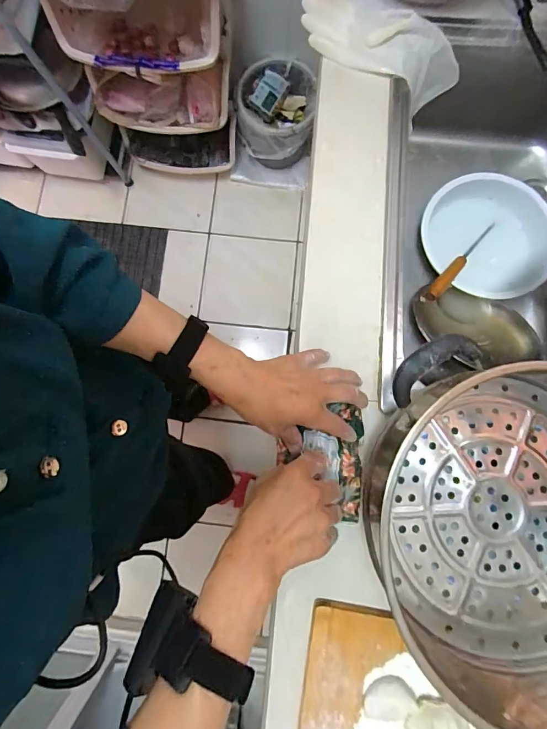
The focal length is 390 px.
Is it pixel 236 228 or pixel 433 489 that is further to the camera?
pixel 236 228

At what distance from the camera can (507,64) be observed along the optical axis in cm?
56.3

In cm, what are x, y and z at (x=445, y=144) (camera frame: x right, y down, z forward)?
(33.9, -43.8, 71.0)

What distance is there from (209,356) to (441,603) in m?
0.348

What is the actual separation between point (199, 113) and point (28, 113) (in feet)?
1.592

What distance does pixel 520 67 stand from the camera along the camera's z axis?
56.3 centimetres

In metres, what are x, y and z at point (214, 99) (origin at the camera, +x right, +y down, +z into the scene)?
(-0.158, -0.715, 0.937)

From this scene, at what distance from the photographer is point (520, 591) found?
1.447 feet

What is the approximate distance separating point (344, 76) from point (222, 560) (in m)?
0.633

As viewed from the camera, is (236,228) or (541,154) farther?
(236,228)

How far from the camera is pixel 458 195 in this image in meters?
0.666

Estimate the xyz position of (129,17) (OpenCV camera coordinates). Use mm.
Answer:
(-345, -834, 802)

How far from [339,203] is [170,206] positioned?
40.47 inches

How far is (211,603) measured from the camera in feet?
1.066

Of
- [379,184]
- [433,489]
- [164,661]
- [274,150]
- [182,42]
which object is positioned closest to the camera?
[164,661]

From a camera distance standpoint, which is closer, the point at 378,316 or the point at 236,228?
the point at 378,316

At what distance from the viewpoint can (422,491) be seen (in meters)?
0.440

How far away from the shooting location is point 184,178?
4.126 feet

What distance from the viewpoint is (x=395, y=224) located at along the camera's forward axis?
1.679ft

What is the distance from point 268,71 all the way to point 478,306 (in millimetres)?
960

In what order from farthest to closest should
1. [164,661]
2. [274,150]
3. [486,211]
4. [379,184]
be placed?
[274,150]
[486,211]
[379,184]
[164,661]

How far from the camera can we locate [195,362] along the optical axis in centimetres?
35.3

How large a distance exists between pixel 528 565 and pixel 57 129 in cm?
138.5
